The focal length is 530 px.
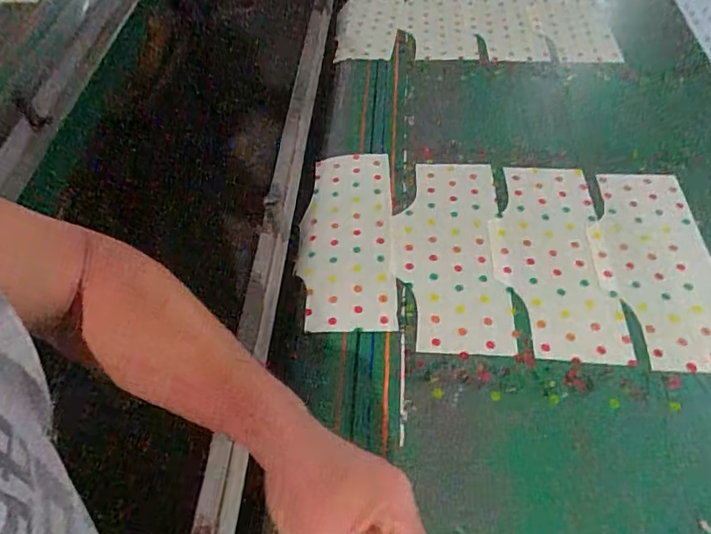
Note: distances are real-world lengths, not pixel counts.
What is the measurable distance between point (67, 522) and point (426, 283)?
417 mm

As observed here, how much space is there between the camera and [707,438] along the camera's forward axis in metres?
0.507

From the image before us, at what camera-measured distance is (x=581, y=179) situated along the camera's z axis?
2.366ft

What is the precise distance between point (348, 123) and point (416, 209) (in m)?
0.448

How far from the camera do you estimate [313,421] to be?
388mm

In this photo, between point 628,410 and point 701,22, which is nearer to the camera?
point 628,410

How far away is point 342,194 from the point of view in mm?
724

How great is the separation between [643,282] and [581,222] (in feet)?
0.343

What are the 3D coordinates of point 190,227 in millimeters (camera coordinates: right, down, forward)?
(-215, -51, 689)

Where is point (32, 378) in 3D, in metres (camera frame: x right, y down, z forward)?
(-0.192, 0.066, 0.316)

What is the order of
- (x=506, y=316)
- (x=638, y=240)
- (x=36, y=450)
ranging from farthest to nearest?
(x=638, y=240), (x=506, y=316), (x=36, y=450)

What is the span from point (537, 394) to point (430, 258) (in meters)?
0.198

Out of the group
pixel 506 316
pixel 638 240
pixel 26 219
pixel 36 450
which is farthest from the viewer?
pixel 638 240

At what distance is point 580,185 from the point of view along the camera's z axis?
2.349 ft

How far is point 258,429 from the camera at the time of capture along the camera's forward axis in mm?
385

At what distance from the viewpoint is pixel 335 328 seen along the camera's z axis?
0.589m

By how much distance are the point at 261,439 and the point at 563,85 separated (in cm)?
81.6

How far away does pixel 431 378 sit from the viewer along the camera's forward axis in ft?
1.794

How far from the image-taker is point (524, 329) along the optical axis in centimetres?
57.8

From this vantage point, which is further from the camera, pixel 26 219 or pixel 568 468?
pixel 568 468

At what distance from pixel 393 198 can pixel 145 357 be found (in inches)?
15.96

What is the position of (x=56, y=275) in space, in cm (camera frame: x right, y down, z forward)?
(-21.7, 0.6, 38.3)

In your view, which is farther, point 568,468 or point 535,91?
point 535,91
